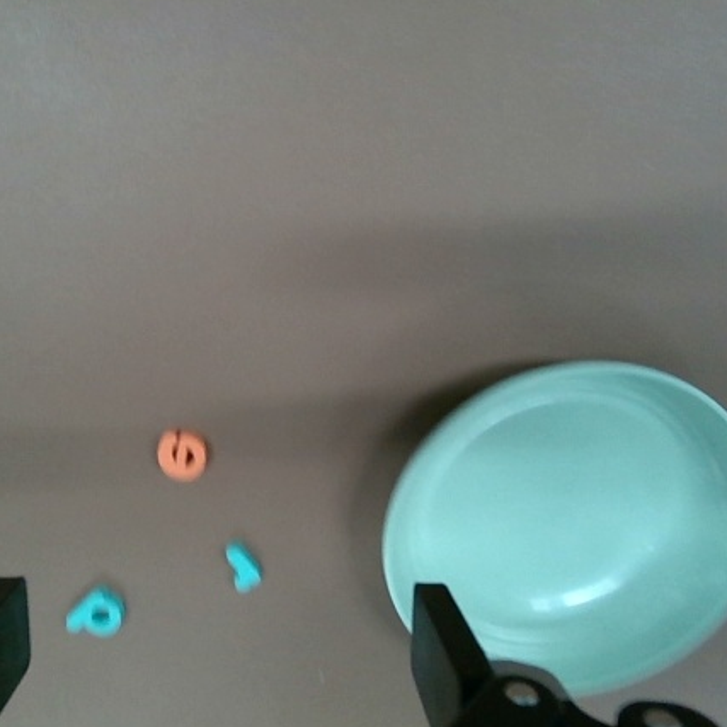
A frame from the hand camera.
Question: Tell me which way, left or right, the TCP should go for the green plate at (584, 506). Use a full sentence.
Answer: To bring the tool in line with the green plate at (584, 506), nudge it right.

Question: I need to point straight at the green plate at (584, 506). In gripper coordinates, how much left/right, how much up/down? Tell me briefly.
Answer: Move the gripper 18.6 cm right and 4.5 cm down.

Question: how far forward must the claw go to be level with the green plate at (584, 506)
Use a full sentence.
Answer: The axial distance from the jaws to the green plate at (584, 506) is 19.1 cm.

